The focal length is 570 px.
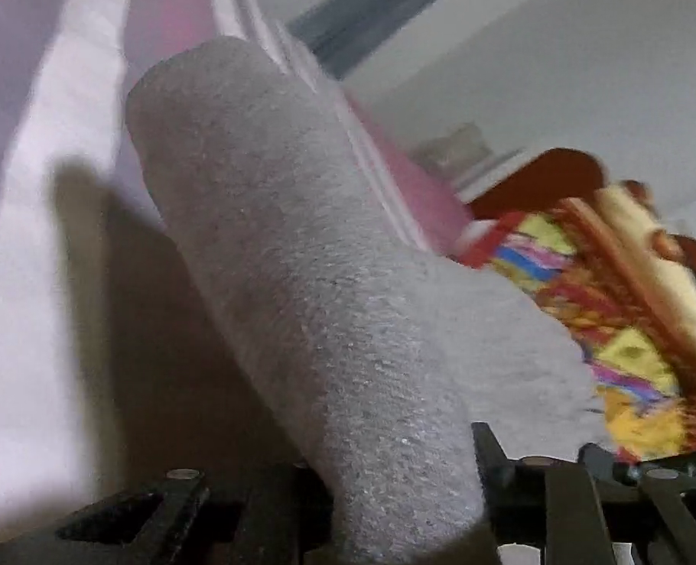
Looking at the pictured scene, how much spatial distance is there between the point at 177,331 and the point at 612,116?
1.75 metres

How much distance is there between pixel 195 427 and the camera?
18.7 cm

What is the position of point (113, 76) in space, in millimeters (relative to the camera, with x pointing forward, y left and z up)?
(279, 132, 112)

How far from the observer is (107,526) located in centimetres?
8.1

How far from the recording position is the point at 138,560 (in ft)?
0.22

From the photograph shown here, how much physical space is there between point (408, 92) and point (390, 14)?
0.41 m

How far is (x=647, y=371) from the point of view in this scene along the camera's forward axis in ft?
2.67

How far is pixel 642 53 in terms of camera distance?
1.63 m

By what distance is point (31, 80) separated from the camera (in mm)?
208

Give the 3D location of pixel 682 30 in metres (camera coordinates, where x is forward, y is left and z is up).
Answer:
(1.572, -1.118, 0.893)

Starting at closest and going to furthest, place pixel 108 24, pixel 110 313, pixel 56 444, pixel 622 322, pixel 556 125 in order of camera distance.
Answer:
pixel 56 444 < pixel 110 313 < pixel 108 24 < pixel 622 322 < pixel 556 125

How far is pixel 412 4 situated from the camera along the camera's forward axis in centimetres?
176.9

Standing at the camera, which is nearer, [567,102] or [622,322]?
[622,322]

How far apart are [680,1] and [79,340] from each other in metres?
2.19

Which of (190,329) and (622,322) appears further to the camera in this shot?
(622,322)

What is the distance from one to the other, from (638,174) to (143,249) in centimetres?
160.7

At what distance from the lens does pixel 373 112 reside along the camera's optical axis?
85.53 inches

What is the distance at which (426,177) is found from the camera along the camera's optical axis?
1535mm

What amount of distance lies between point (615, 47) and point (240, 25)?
1.56 meters

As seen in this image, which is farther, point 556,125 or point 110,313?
point 556,125

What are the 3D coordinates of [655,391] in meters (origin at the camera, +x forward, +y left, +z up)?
(0.793, -0.482, -0.173)

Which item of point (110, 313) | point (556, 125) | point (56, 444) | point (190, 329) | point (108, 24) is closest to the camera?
point (56, 444)

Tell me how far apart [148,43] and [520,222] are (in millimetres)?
837
